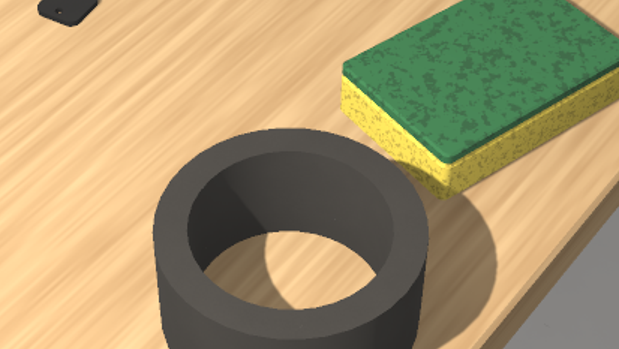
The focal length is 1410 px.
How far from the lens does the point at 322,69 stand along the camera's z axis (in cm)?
64.6

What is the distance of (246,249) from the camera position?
1.882 feet

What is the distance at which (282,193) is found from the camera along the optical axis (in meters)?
0.563

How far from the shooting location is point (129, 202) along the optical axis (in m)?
0.589

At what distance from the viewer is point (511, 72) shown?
1.982 feet

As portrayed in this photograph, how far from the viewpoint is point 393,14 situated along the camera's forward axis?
2.207 ft

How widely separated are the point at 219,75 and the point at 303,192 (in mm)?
103

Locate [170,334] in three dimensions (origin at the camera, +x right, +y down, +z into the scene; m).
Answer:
(-0.052, 0.060, 0.529)

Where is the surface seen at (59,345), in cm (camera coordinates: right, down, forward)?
(-9.6, 6.6, 54.0)

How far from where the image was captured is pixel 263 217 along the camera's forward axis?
57.2 centimetres

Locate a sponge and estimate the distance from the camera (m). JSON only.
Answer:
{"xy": [483, 83], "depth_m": 0.600}

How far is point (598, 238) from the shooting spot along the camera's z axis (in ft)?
4.956
